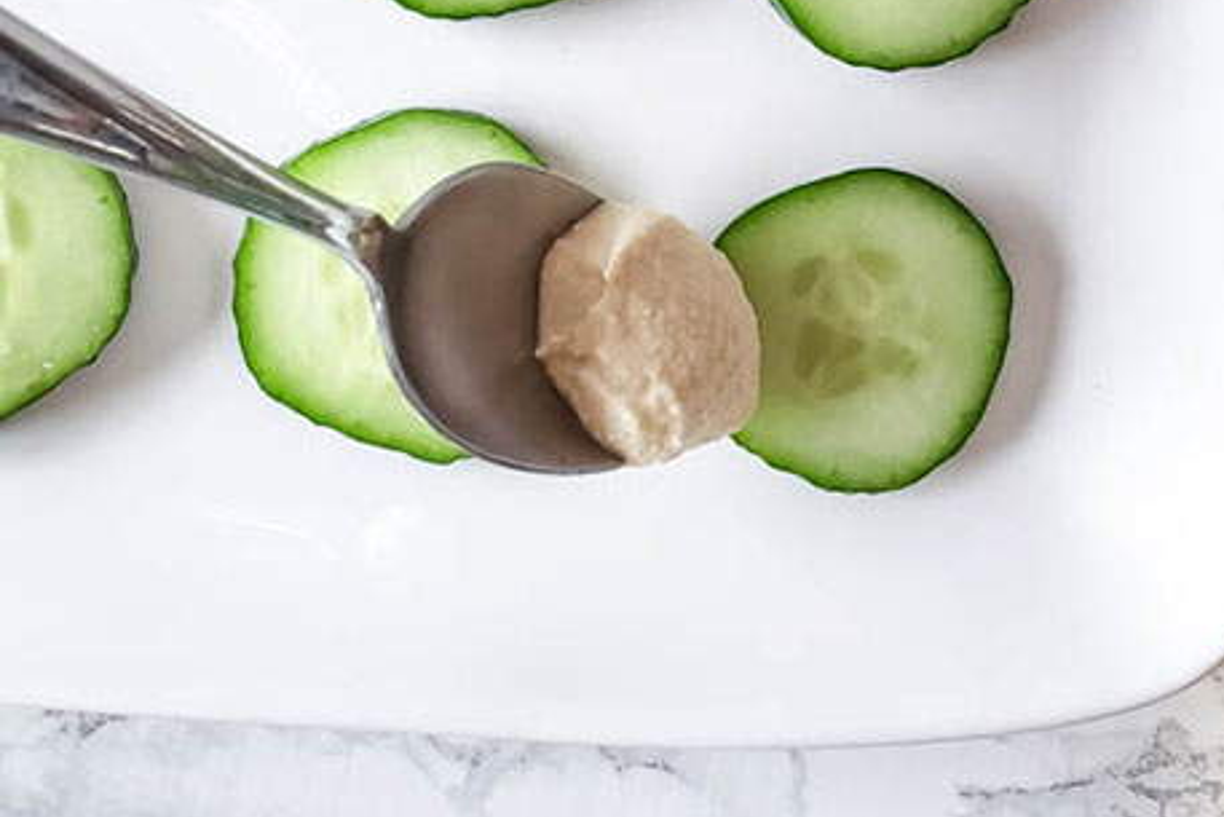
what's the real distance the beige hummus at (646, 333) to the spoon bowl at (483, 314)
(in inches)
0.8 inches

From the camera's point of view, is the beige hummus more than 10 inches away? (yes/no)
yes

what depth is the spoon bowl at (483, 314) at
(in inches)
14.9 inches

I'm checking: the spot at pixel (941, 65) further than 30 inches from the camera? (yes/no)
no

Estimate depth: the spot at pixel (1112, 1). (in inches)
16.1 inches

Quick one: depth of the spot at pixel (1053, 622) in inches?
16.0 inches

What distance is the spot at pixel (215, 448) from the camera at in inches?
15.8 inches

